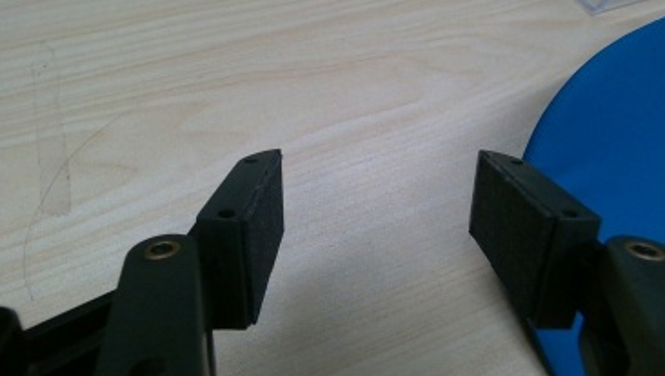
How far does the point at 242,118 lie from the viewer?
0.158 m

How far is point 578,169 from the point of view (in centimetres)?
12.1

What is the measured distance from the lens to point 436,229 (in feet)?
0.444

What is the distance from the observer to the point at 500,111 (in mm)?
160

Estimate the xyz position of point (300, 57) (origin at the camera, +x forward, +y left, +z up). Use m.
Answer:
(0.174, 0.014, 0.058)

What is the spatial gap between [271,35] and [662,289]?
168 mm

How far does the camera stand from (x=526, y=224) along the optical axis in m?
0.079

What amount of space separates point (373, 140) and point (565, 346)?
3.65 inches

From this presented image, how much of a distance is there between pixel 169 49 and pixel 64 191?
7.4 cm

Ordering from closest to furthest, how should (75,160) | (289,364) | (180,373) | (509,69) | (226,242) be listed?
1. (180,373)
2. (226,242)
3. (289,364)
4. (75,160)
5. (509,69)

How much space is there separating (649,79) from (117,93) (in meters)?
0.196

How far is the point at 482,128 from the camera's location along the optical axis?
0.512 ft

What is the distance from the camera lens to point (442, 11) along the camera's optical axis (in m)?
0.189

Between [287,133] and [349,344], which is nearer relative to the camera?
[349,344]

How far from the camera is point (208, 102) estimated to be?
16.2 centimetres

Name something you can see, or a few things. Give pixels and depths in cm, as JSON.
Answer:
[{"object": "blue brim", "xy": [640, 146], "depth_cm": 12.6}]

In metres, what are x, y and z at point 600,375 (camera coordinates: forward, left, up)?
(0.065, -0.046, -0.032)

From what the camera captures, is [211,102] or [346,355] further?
[211,102]
